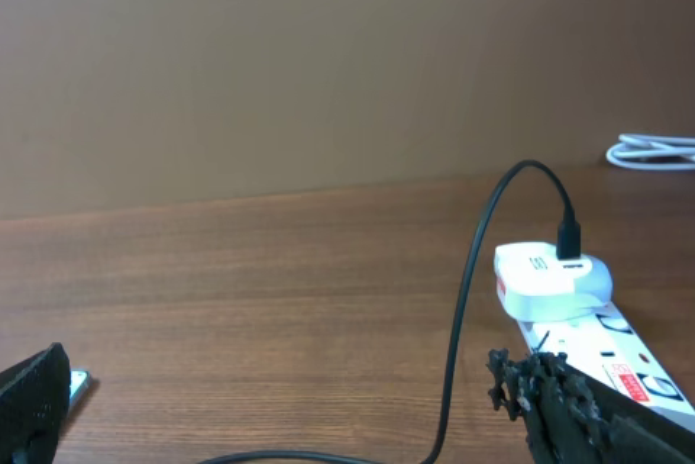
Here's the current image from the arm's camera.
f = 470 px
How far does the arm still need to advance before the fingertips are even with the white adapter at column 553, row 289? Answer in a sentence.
The white adapter at column 553, row 289 is 18.6 cm ahead.
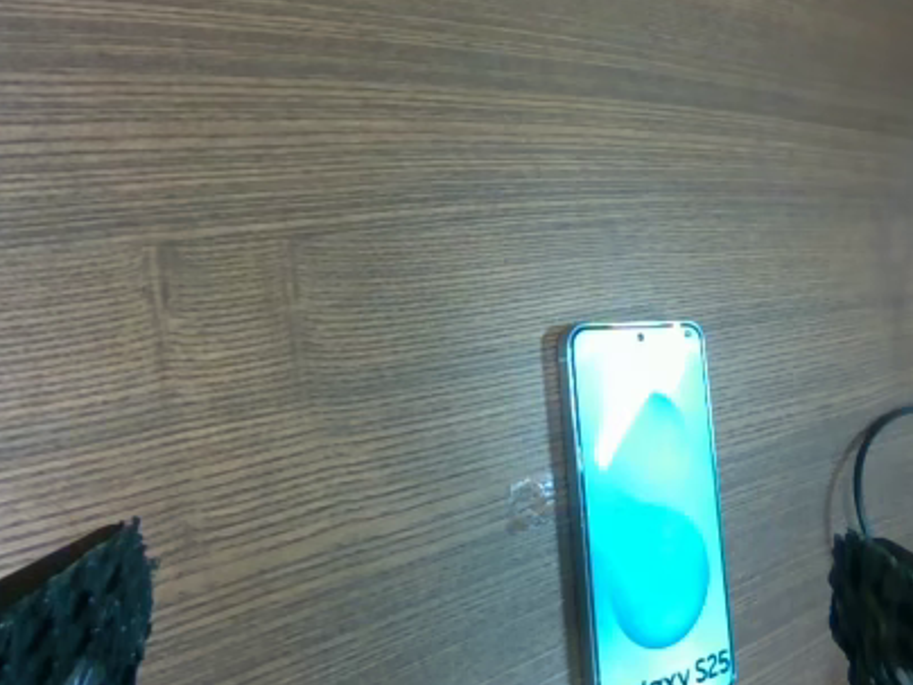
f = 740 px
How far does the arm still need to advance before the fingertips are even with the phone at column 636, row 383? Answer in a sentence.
The phone at column 636, row 383 is 16.5 cm ahead.
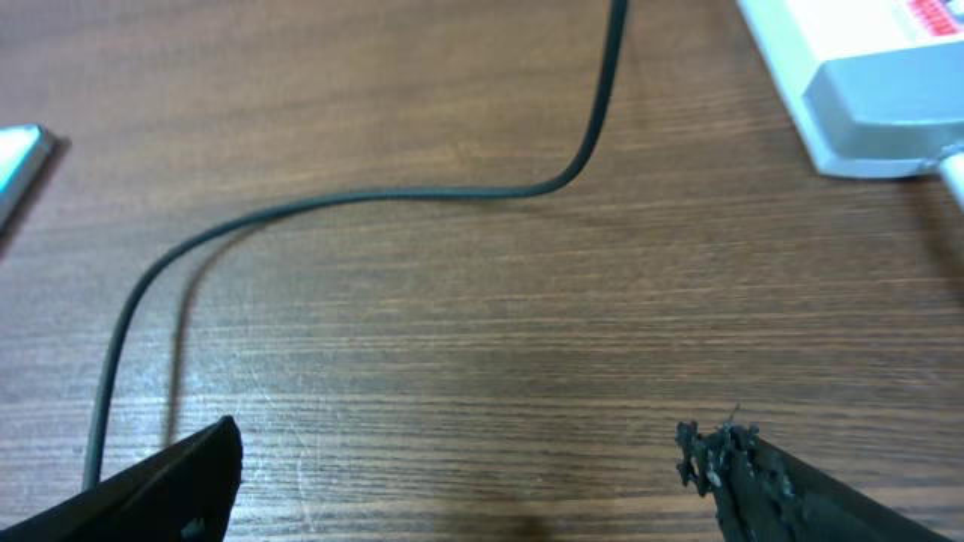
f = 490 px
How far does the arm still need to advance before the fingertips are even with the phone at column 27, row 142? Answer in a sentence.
The phone at column 27, row 142 is 16.2 cm ahead.
